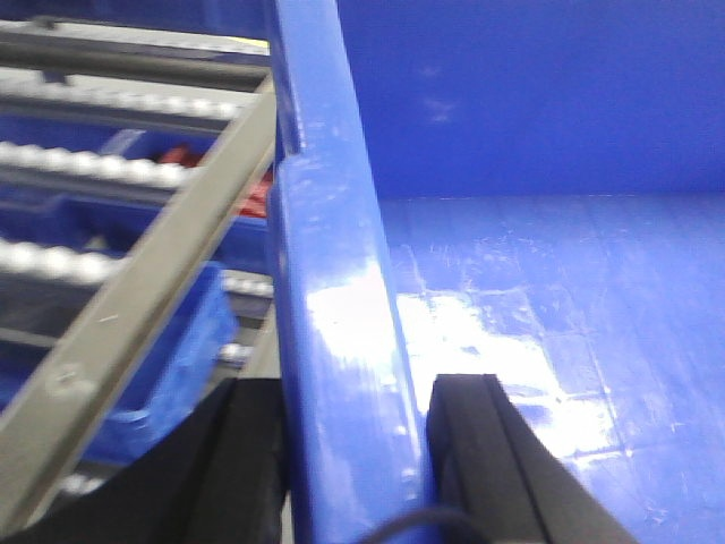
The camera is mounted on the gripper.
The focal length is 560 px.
straight-line distance the spot at [443, 360] to the blue bin located at [566, 261]: 106 millimeters
depth of the blue bin located at [566, 261]: 330 millimeters
closest to lens, the spot at [331, 112] or the spot at [658, 152]: the spot at [331, 112]
sensor-to-spot at [323, 348] distance: 100 millimeters
the spot at [613, 513] distance to camera: 264 millimeters
